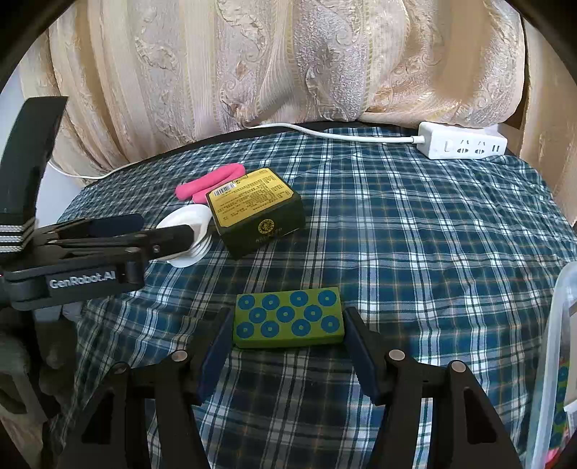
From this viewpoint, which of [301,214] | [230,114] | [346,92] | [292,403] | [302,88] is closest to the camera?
[292,403]

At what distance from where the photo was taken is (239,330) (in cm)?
11.2

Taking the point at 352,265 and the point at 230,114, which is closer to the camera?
the point at 352,265

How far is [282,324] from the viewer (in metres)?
0.112

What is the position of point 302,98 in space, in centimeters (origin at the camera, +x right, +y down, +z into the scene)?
(2.0, -23.9, 28.2)

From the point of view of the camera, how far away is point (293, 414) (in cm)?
9.4

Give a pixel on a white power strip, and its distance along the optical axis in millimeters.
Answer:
(465, 144), 203 millimeters

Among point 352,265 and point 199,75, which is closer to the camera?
point 352,265

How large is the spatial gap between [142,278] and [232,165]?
0.189 metres

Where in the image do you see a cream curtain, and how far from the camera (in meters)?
[289, 65], 0.219 meters

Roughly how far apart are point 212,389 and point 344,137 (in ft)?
0.963

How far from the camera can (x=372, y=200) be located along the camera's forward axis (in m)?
0.186

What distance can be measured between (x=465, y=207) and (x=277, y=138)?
27.8 cm

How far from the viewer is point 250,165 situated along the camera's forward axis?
26.5 centimetres

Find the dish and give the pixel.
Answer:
[191,220]

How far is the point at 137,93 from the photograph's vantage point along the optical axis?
0.271 meters

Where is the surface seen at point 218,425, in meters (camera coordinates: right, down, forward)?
(-0.040, 0.096, 0.092)

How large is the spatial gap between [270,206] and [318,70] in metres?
0.221

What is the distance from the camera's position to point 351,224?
0.562 ft

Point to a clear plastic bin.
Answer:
(555, 346)

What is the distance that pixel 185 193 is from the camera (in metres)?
0.218
